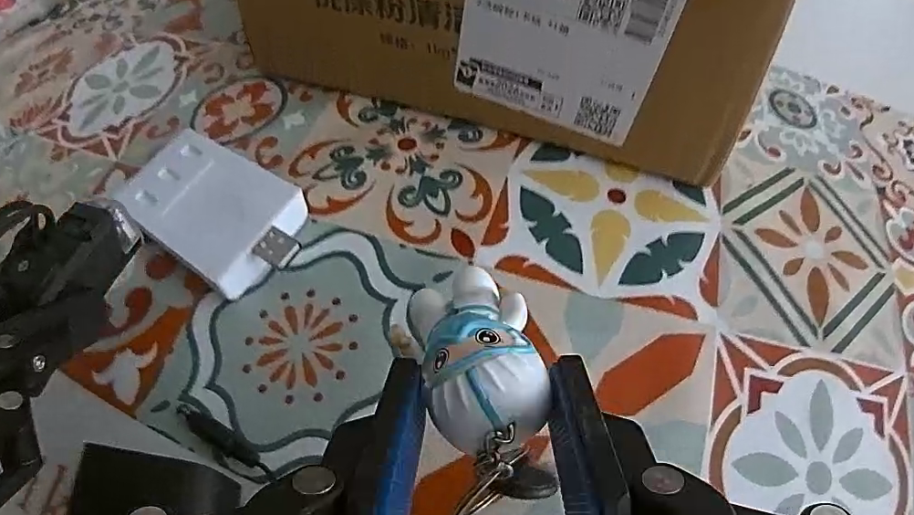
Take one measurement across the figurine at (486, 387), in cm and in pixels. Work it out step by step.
Physical size ≈ 2.4 cm
Endpoints: (428, 410), (545, 366)
Size in pixels = sqrt((545 - 428)^2 + (410 - 366)^2) = 125 px
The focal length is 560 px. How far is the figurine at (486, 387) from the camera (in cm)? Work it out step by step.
Distance from the camera = focal length * physical size / size in pixels = 560 * 2.4 / 125 = 10.8 cm
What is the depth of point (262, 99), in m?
0.262
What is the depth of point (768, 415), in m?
0.170
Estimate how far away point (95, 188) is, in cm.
22.3
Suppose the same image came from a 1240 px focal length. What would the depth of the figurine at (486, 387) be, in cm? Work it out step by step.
Distance from the camera = focal length * physical size / size in pixels = 1240 * 2.4 / 125 = 23.8 cm
